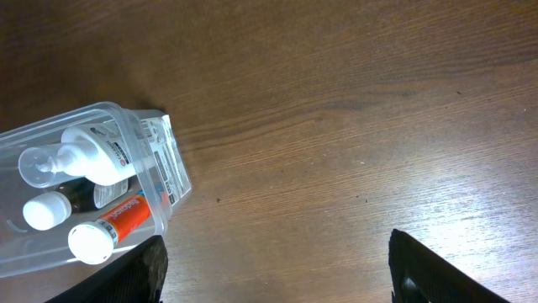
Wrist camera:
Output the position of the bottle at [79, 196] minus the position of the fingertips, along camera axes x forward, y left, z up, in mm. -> (168, 182, -10)
